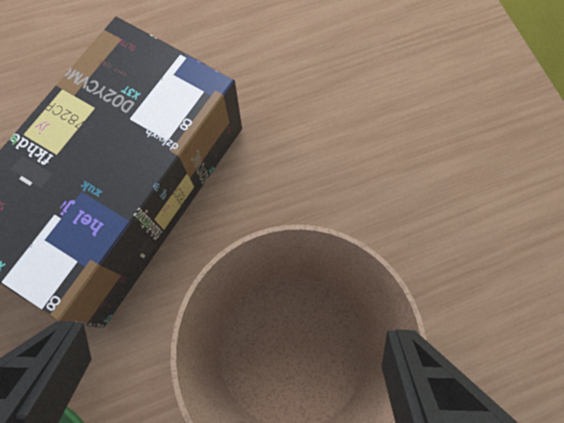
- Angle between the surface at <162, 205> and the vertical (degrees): 0 deg
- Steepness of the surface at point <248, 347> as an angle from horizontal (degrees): 0 deg
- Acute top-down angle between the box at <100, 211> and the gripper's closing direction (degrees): 61 deg
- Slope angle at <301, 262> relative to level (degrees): 85 deg
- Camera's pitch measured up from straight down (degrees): 17 deg
